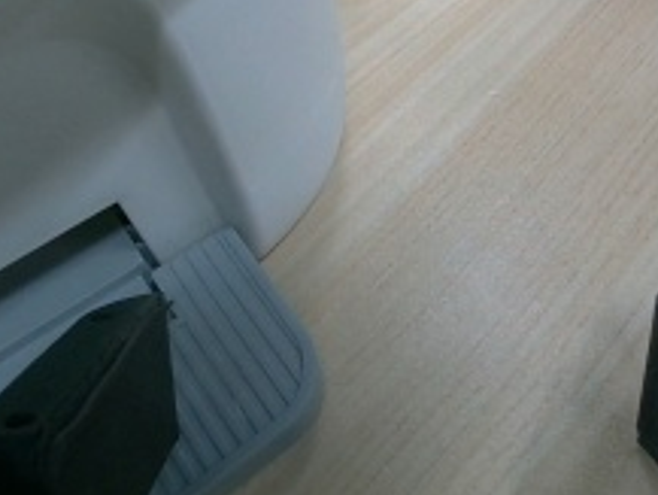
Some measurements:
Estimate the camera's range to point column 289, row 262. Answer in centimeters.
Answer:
It's 13.6 cm away.
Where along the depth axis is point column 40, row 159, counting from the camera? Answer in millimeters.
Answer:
Around 94 mm.
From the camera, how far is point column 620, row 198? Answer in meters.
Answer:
About 0.131 m.
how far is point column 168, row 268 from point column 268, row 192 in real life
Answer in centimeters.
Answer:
Somewhere around 2.3 cm.
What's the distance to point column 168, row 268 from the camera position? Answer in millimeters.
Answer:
Roughly 121 mm.
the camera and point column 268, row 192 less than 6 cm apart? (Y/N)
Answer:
N.
